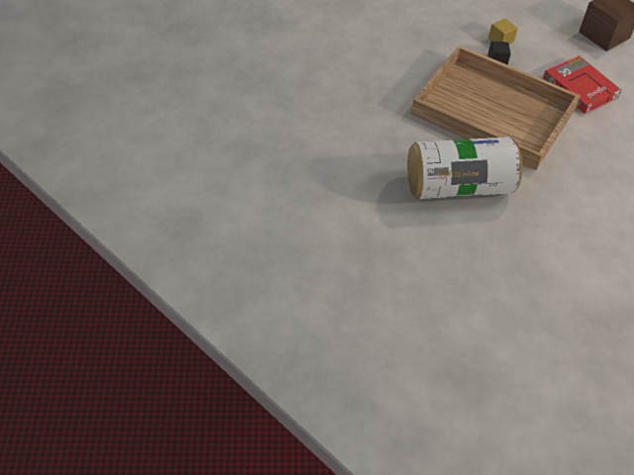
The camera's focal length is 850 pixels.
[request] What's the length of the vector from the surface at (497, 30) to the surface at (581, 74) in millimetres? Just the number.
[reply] 131
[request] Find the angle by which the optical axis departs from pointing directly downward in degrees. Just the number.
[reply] 38
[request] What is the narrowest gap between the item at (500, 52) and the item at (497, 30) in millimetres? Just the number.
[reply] 13
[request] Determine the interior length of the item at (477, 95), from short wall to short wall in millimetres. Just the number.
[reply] 166
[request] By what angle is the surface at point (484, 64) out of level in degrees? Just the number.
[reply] 87
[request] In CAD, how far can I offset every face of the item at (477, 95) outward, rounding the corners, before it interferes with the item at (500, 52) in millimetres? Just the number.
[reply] 14
